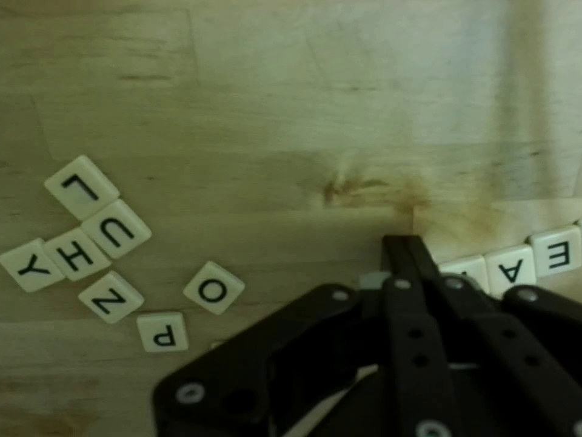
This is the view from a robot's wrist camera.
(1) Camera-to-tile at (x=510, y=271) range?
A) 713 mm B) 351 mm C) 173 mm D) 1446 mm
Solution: C
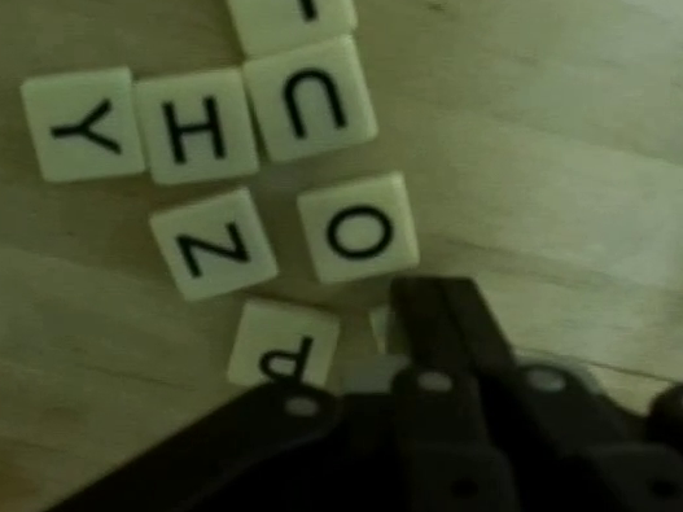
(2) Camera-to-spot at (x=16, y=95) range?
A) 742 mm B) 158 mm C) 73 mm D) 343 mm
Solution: B
